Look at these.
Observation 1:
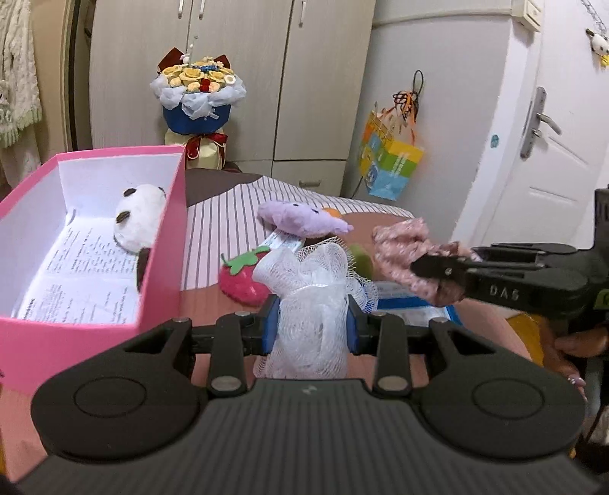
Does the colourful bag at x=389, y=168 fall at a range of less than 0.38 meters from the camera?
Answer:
No.
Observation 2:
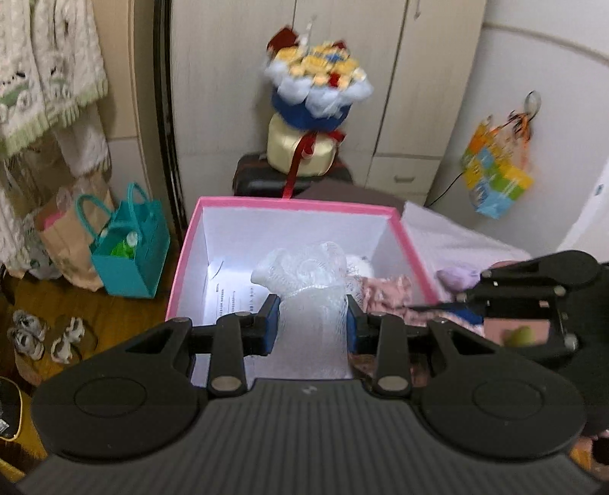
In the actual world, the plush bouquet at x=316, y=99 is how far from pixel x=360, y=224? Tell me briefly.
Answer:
~0.389 meters
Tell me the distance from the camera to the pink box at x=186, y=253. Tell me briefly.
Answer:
Approximately 0.218 meters.
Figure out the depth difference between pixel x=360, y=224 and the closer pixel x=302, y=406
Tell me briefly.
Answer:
Around 0.251 meters, I think.
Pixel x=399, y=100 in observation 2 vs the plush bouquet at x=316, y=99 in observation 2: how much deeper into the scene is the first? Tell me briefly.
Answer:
Just about 0.329 meters.
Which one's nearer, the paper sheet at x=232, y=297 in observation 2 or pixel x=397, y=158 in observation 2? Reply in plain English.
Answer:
The paper sheet at x=232, y=297 in observation 2, by the look of it.
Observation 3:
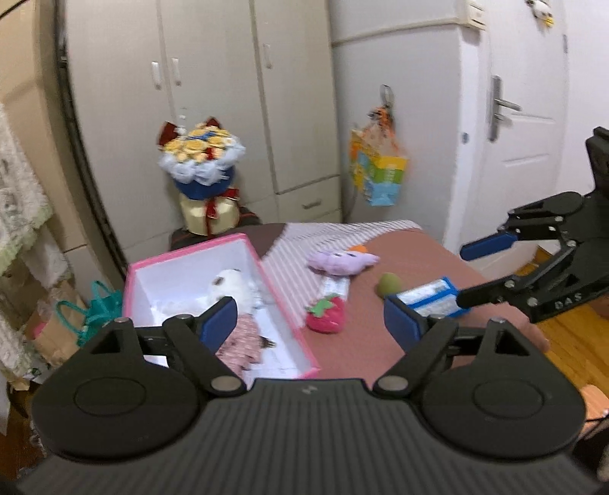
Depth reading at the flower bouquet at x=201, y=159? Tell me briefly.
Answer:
It's about 0.757 meters away.
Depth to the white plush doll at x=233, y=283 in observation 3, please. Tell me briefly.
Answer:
About 0.428 meters.
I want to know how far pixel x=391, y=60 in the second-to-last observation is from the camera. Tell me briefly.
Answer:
I'd say 0.790 meters.
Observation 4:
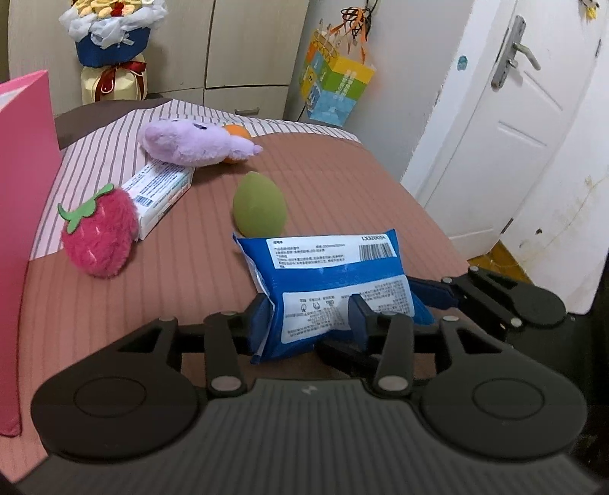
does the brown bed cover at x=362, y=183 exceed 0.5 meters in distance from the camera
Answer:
No.
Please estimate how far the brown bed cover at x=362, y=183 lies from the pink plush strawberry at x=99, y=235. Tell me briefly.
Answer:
About 0.271 meters, straight-line.
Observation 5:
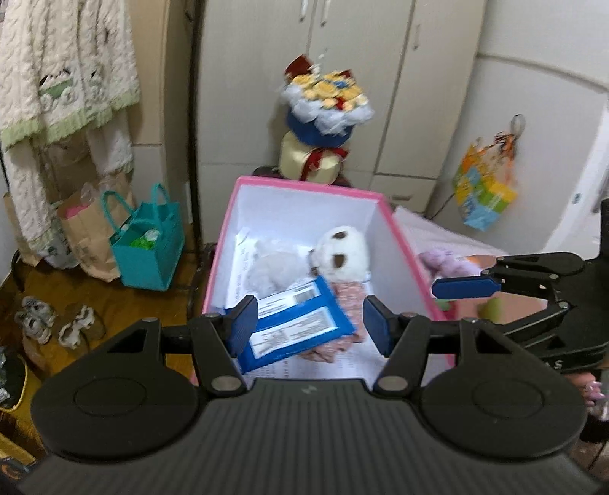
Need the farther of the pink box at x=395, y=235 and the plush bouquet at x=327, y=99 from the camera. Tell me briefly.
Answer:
The farther one is the plush bouquet.
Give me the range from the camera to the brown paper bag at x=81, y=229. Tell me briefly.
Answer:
The depth is 0.750 meters.
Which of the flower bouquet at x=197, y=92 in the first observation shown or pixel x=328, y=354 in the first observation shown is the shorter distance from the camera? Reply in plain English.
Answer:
Pixel x=328, y=354 in the first observation shown, by the look of it.
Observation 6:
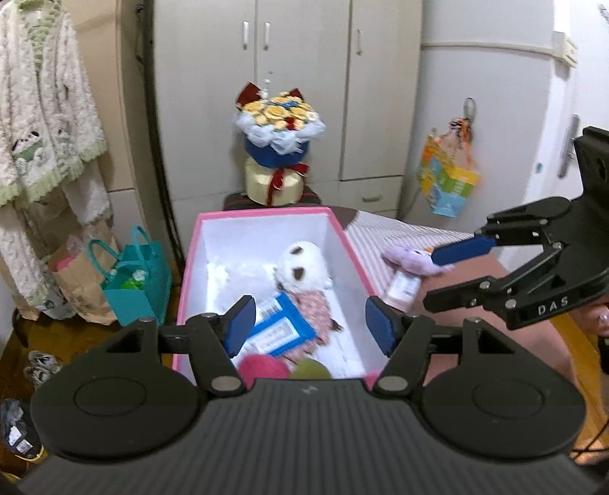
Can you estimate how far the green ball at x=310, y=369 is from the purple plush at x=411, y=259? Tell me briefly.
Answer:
roughly 0.246 meters
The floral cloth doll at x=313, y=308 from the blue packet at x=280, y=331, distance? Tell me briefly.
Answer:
Best guess: 0.058 meters.
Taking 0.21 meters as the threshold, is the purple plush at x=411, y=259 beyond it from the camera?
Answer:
Yes.
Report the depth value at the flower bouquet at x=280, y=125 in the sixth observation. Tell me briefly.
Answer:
Maybe 0.749 meters.
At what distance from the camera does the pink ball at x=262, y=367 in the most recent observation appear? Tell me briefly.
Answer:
Looks like 0.283 meters.
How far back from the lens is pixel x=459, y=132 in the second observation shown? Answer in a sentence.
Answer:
The camera is 1.019 meters from pixel x=459, y=132 in the second observation shown.
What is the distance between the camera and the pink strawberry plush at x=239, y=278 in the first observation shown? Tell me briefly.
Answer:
Depth: 0.268 meters.
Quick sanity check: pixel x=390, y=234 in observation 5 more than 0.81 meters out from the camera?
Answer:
No.
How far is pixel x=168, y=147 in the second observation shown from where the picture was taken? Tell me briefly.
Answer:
Approximately 0.626 meters.
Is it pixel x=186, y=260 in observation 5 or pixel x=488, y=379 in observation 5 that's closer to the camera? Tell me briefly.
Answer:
Should be pixel x=488, y=379 in observation 5.
